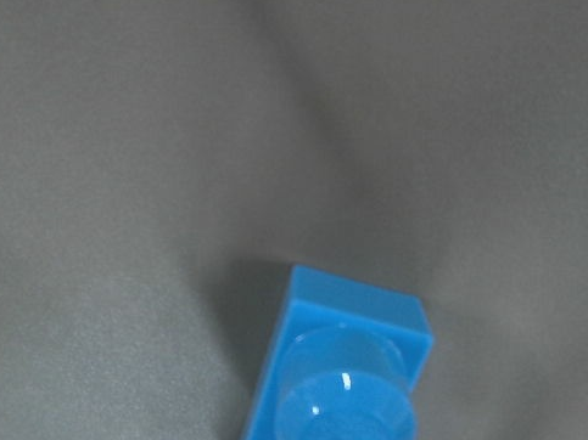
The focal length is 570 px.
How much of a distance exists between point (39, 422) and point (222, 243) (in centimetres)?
7.7

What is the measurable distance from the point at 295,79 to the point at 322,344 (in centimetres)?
5.6

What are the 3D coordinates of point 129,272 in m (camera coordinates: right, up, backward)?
(-0.040, -0.013, -0.138)

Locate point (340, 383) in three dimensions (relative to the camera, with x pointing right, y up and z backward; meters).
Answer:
(0.009, -0.032, -0.108)

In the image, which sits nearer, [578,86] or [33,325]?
[578,86]

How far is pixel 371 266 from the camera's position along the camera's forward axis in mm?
135

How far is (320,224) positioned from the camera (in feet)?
0.433

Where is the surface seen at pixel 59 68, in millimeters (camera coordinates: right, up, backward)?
(-50, 32, -122)

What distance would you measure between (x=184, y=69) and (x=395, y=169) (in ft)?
0.165

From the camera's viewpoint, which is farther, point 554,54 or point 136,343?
point 136,343

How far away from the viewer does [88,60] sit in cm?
12.1

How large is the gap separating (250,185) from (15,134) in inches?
2.10

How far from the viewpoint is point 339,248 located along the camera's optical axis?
13.4 centimetres

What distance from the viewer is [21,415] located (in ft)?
0.508

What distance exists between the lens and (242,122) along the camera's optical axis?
0.125 m

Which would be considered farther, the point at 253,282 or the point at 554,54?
the point at 253,282

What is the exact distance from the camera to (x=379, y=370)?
111 mm

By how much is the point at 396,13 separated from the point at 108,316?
98mm

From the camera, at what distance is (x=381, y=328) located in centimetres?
12.2

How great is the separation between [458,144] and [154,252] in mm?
75

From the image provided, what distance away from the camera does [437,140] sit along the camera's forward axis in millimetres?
124
